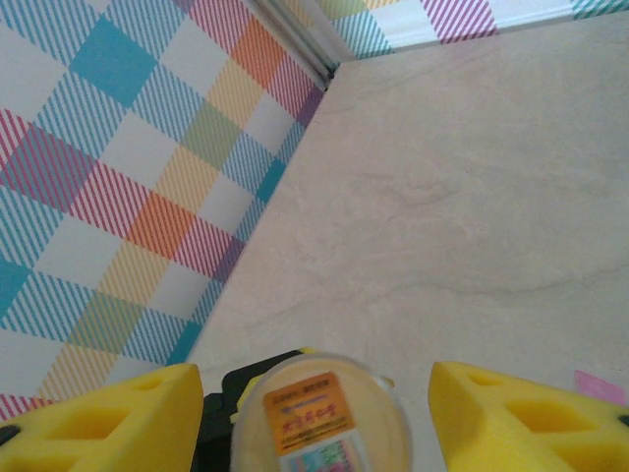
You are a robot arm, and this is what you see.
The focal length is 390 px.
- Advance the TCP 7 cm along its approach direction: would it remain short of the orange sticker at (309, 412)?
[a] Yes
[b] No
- [b] No
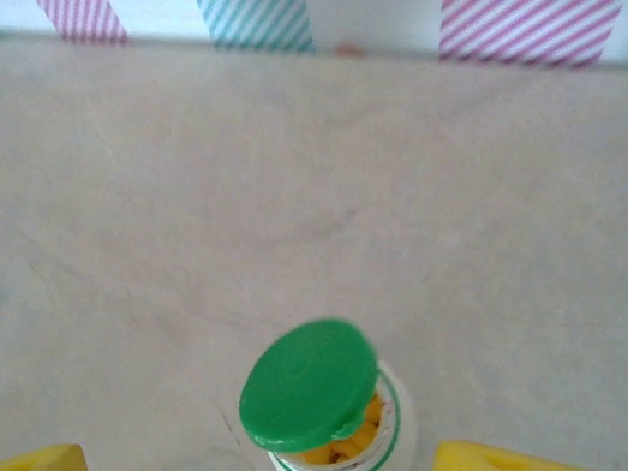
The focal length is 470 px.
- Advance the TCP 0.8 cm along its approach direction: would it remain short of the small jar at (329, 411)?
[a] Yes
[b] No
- [a] Yes
